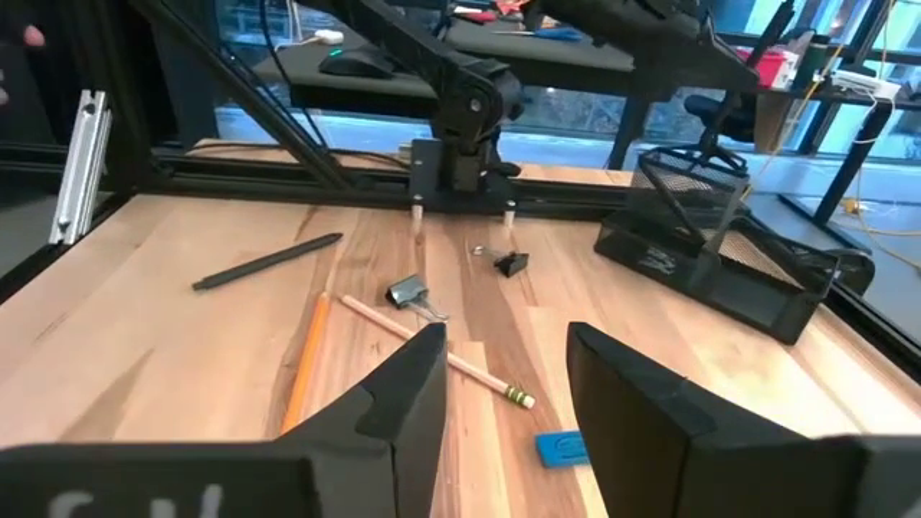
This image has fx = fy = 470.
For pointing at the blue eraser at (563, 449), the required shift in the wrist image is down.
Projected onto the approach axis, the distance from the fingertips to the blue eraser at (563, 449) comes to 13.0 centimeters.
The side of the gripper that the blue eraser at (563, 449) is on is the right.
The wooden pencil at (481, 376) is at a depth of 33.2 centimeters.
The sideways and vertical offset from the gripper's axis to the wooden pencil at (481, 376) is 0.3 centimeters to the left and 13.9 centimeters down.
